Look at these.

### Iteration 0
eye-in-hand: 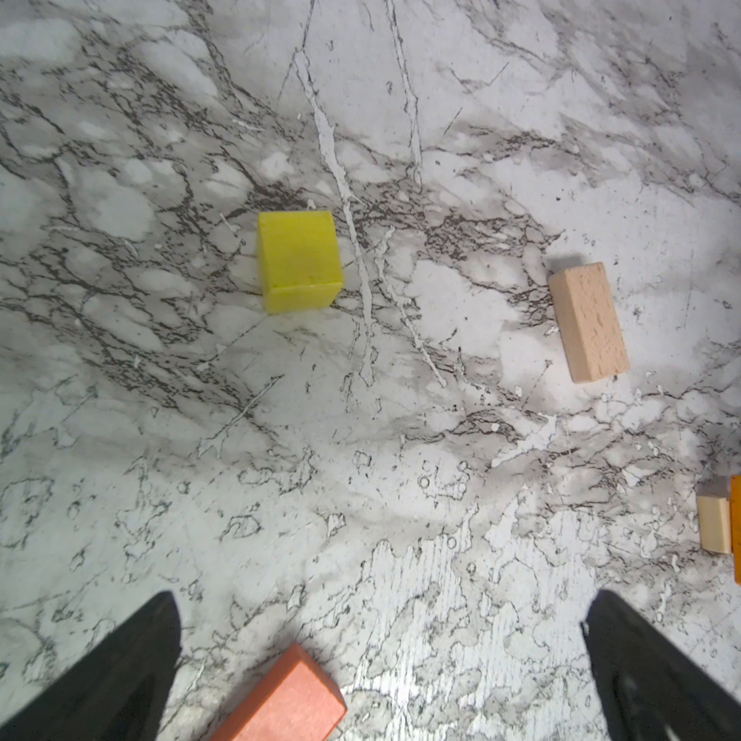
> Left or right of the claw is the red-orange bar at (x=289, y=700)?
left
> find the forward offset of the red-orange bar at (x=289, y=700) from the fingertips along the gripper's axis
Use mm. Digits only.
29

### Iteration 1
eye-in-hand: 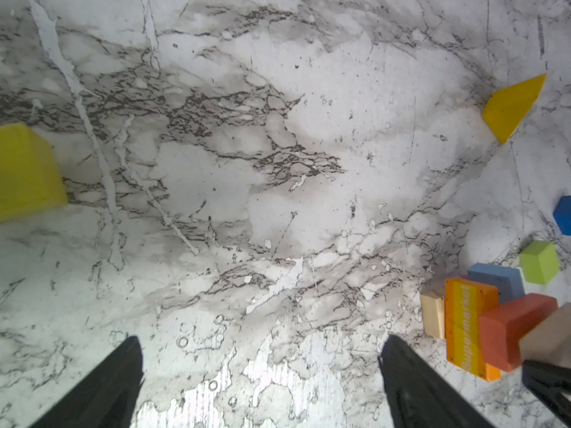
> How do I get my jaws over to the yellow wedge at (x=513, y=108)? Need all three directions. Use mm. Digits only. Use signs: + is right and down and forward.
(223, -49, 179)

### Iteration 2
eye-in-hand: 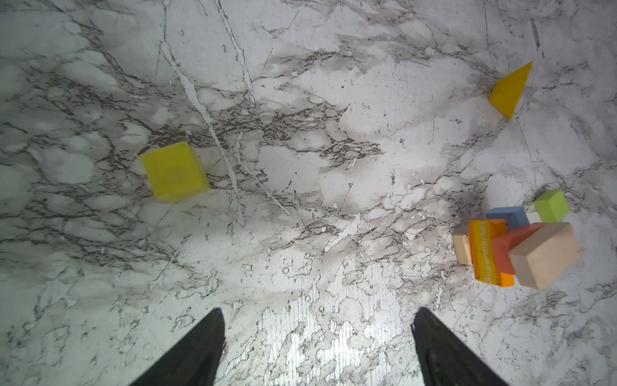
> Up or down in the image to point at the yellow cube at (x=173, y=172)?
up
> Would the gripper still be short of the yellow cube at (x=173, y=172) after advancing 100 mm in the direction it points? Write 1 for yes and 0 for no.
0
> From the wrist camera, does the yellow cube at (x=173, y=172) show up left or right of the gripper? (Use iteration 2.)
left
